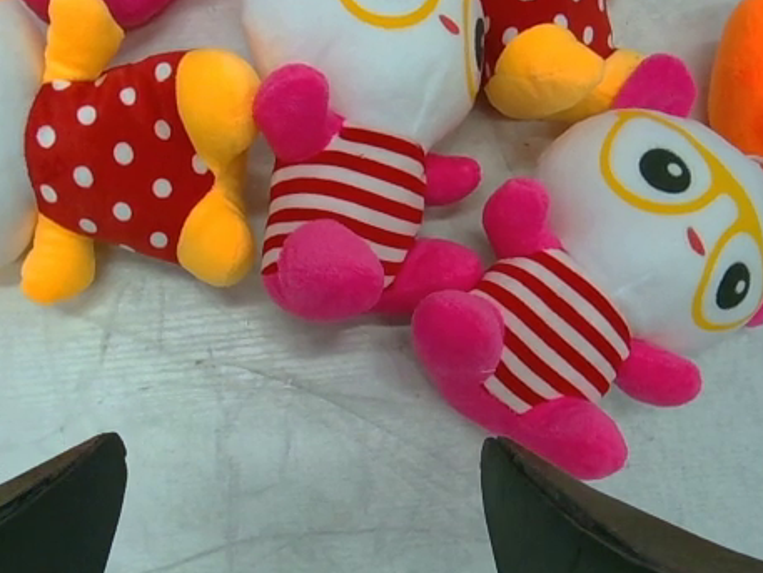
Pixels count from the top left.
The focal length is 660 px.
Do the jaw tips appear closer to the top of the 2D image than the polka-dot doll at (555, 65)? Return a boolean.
false
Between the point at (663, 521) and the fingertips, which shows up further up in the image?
the fingertips
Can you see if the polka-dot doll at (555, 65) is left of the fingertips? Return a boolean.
false
